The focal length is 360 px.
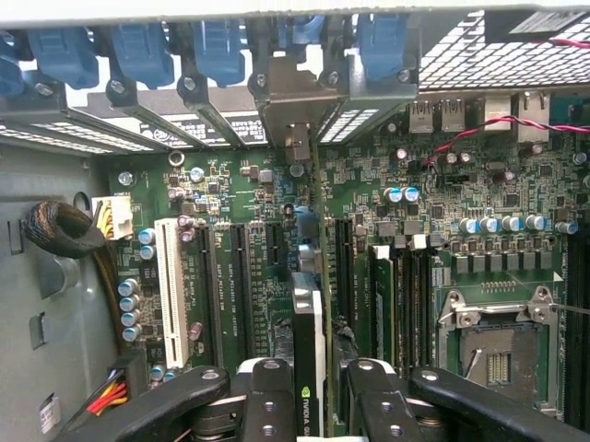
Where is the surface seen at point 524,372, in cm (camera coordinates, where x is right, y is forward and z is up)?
(14.6, 22.7, -9.3)

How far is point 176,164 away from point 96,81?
4.48 inches

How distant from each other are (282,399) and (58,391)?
0.142m

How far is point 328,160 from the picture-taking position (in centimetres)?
21.4

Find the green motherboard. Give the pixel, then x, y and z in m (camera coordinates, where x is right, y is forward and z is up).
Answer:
[250,184], at (-0.026, 0.214, 0.024)

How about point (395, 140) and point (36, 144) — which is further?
point (395, 140)

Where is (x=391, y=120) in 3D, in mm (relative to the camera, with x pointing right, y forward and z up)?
(55, 205, 60)

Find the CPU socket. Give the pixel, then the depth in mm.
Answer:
(493, 342), 224 mm

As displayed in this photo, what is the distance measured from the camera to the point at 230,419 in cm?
8.9

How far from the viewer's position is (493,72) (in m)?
0.152

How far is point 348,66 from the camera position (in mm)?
103

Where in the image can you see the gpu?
(309, 322)

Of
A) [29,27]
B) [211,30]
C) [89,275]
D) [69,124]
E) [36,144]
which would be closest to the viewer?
[29,27]

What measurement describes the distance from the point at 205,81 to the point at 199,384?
8.2cm

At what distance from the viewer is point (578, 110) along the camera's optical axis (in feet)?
0.688

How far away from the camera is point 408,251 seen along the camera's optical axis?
0.213 metres

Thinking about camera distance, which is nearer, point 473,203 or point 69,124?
point 69,124

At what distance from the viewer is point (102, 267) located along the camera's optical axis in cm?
20.6

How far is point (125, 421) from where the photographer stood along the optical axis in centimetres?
7.6

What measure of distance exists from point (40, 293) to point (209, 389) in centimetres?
11.8
